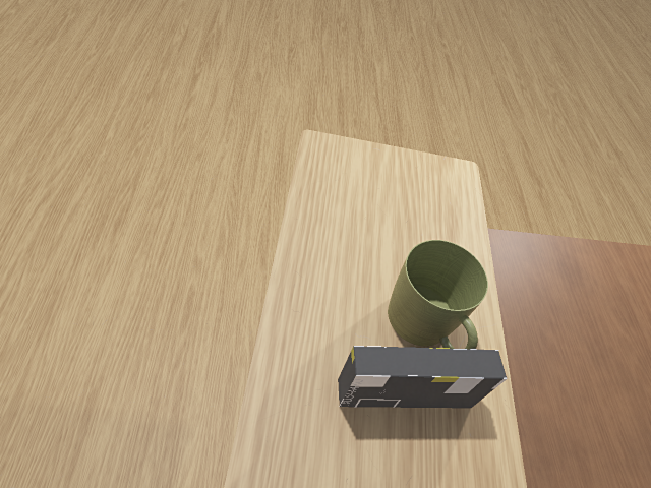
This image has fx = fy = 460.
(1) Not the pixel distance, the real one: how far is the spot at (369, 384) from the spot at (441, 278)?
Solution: 186 millimetres
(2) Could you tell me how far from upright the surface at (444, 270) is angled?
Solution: 3°
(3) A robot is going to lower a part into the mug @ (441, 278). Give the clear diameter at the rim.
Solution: 89 millimetres
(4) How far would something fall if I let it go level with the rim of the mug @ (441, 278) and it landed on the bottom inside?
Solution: 88 millimetres
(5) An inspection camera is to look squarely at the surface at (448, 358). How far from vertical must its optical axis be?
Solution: 0°
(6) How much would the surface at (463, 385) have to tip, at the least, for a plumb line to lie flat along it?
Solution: 0°
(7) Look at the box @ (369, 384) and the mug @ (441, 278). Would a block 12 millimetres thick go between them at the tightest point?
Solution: no
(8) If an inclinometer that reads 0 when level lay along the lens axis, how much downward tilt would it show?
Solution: 51°
